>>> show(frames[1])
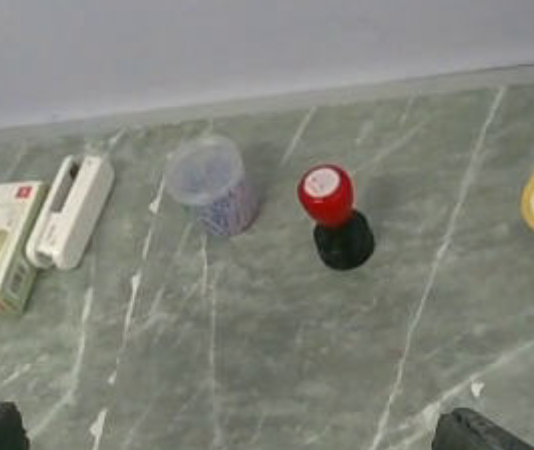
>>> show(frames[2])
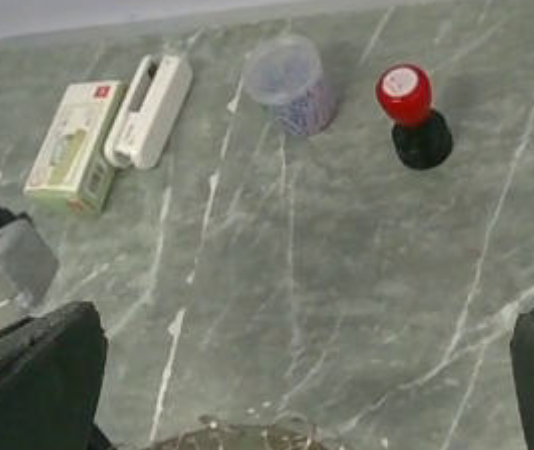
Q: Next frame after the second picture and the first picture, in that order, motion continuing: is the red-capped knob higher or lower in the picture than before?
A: lower
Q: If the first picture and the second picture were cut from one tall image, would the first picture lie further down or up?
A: up
